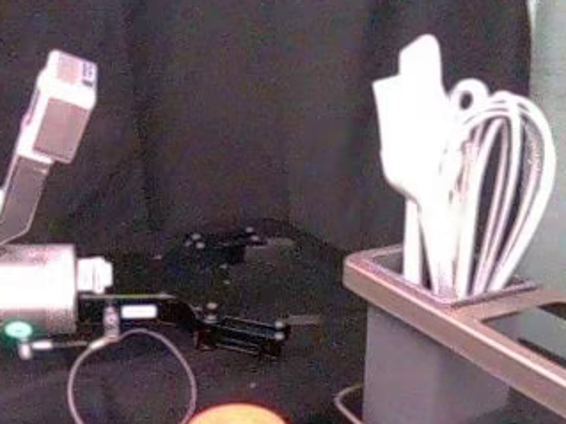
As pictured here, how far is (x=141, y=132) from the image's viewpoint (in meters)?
0.855

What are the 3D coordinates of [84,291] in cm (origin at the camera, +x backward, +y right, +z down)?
(-40.9, -12.0, 4.8)

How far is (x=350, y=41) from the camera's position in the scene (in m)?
0.907

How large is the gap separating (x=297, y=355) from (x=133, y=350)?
0.138m

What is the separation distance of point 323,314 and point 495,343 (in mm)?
403

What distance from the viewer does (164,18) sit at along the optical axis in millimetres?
833

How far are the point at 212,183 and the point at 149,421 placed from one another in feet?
1.559

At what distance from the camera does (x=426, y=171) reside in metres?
0.316

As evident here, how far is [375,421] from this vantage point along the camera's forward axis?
0.357 meters

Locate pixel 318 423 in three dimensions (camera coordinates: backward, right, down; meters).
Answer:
(-0.488, 0.025, 0.149)

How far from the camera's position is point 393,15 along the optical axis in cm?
90.8

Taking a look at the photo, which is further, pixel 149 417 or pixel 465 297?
pixel 149 417

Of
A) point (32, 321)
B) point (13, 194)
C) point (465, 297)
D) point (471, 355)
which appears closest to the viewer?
point (471, 355)

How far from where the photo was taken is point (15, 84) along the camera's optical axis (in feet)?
2.549

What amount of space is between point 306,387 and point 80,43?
483mm

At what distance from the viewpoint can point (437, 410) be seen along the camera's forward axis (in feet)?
1.035

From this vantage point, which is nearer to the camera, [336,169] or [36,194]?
[36,194]

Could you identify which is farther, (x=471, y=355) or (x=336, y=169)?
(x=336, y=169)

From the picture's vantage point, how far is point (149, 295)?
42.0 cm

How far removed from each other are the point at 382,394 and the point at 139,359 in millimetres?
274

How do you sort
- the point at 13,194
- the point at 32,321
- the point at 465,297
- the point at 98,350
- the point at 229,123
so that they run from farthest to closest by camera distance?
the point at 229,123 → the point at 98,350 → the point at 32,321 → the point at 13,194 → the point at 465,297

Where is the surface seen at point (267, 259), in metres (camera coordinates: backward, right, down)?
(-0.497, -0.012, 0.034)

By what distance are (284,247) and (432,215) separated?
0.608 feet
